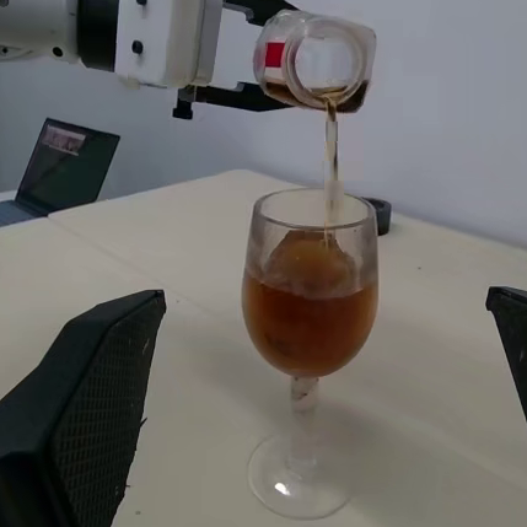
If the image is given a quarter turn counterclockwise, would the laptop seen at <68, 167> end up below or above the bottle seen at <313, 59>? Answer in JSON.
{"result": "below"}
If x-coordinates increased from the right edge toward the left edge, would the bottle seen at <313, 59> have a higher x-coordinate than the laptop seen at <68, 167>? Answer in JSON.
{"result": "no"}
Suppose a depth sensor's output is colored so far things are bright and near things are dark. Which of the laptop seen at <68, 167> or the bottle seen at <313, 59> shows up darker? Answer in JSON.
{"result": "the bottle"}
